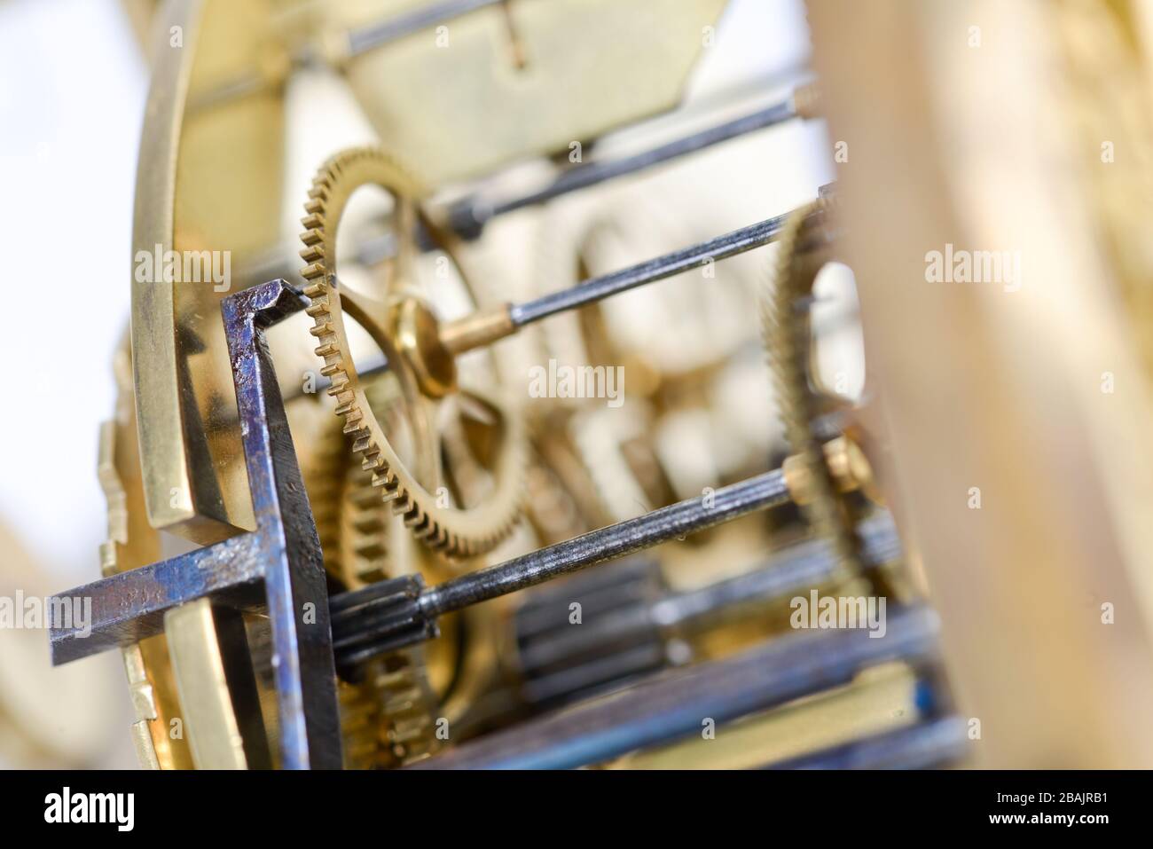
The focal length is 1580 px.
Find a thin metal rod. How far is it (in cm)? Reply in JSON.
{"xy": [695, 698], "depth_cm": 10.5}
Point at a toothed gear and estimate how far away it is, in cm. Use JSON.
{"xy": [349, 390], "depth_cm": 9.7}
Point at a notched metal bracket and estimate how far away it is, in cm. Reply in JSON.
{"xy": [243, 554], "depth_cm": 9.1}
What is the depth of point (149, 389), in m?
0.09
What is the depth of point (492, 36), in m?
0.13
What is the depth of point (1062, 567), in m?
0.08
